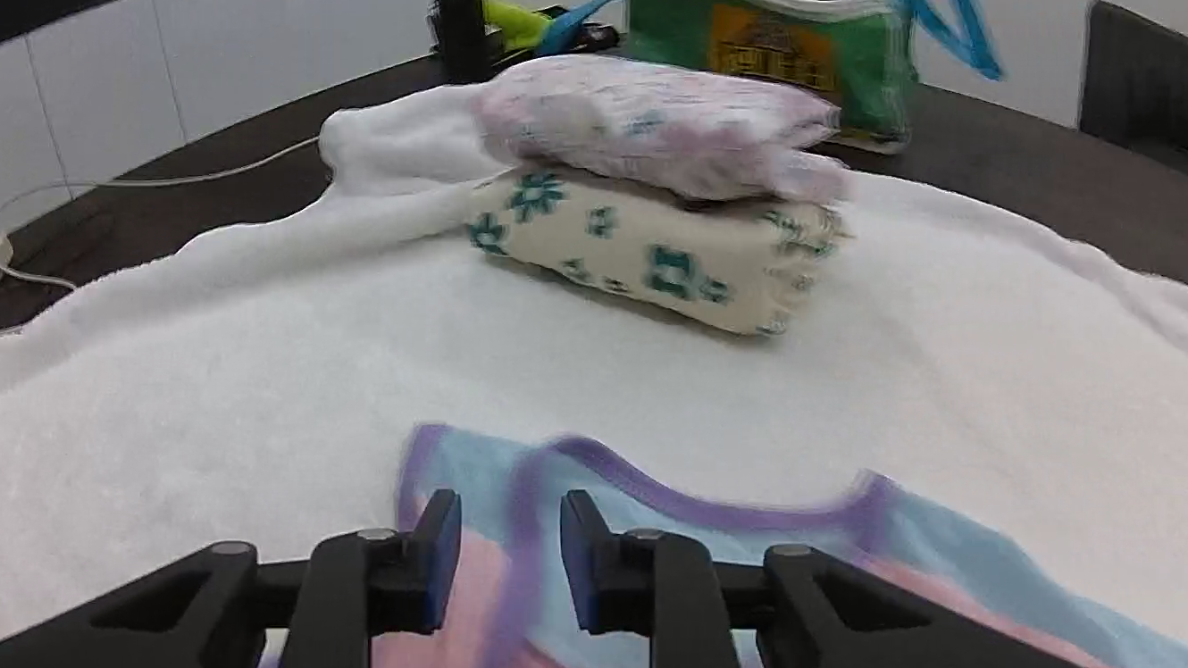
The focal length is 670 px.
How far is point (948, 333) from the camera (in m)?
0.289
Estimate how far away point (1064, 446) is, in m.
0.217
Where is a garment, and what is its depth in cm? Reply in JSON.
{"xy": [728, 265], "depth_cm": 27.4}
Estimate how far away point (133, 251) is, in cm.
46.6
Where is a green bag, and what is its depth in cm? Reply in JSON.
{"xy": [817, 23], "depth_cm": 45.1}
